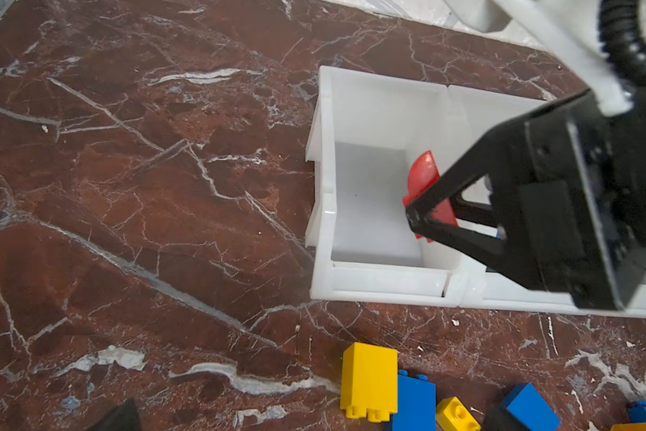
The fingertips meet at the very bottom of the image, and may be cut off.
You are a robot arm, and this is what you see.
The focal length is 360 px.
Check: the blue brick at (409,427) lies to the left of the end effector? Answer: No
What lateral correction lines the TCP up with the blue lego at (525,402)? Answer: 16.5 cm right, more or less.
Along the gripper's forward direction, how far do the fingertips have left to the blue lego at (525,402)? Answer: 11.9 cm more.
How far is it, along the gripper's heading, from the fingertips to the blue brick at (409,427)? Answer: Approx. 9.7 cm.
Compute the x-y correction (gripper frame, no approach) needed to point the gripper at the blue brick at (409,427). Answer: It's 7.1 cm right and 13.9 cm down in the gripper's frame.
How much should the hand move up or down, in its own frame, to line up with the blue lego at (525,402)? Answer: The up/down offset of the blue lego at (525,402) from the tool axis, in gripper coordinates, is 14.5 cm down.
